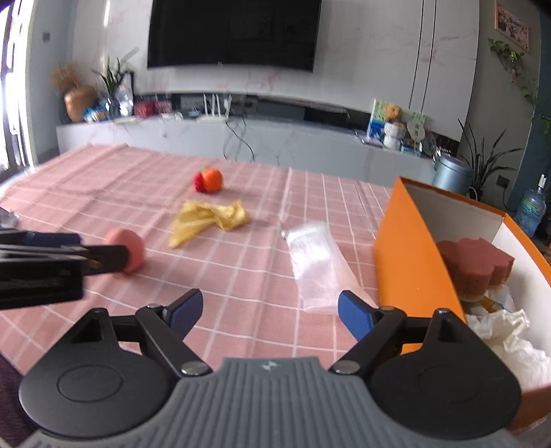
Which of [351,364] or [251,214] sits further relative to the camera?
[251,214]

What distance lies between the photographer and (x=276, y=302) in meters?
0.265

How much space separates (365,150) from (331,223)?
1233 millimetres

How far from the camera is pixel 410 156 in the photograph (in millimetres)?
1397

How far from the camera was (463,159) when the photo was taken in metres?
1.492

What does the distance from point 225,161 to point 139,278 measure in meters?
0.413

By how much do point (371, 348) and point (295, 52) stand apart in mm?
1696

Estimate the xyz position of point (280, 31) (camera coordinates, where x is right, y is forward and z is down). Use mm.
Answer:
(60, 1245, -1248)

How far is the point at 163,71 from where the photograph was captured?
158.0cm

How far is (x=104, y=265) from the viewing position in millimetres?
222

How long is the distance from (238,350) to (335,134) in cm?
157.3

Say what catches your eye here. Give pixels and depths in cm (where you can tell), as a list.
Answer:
- window (10, 114)
- shelf (241, 134): 152.2 cm

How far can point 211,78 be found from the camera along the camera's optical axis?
158.1cm

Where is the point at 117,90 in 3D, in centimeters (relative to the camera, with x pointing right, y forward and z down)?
(-125.3, 160.4, -116.6)

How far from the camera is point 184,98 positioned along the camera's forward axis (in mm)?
1683

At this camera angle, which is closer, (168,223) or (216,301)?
(216,301)

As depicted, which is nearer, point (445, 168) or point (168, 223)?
point (168, 223)

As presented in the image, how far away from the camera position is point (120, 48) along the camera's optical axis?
1.469 m
